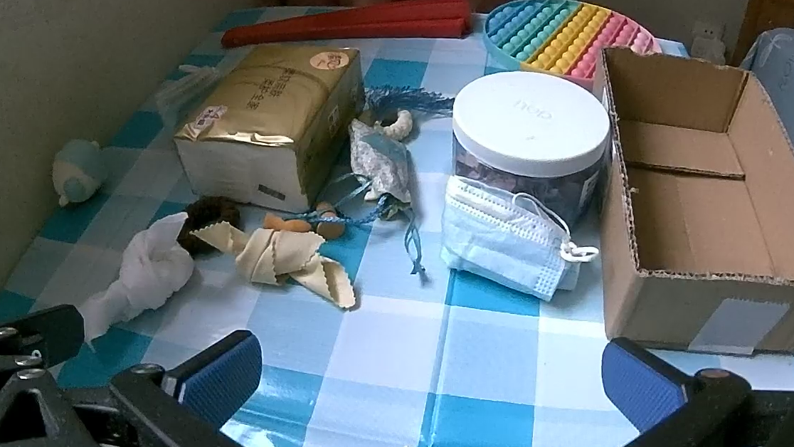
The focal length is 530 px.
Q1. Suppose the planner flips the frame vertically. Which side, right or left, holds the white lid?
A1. right

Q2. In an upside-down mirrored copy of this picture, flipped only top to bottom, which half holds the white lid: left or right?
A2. right

